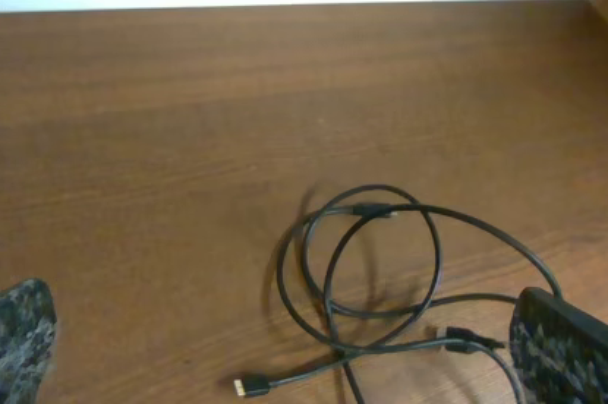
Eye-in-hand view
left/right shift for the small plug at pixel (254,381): left by 0.029 m
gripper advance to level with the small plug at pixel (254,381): 0.176 m
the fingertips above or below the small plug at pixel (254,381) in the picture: above
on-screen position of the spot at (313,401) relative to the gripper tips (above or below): below
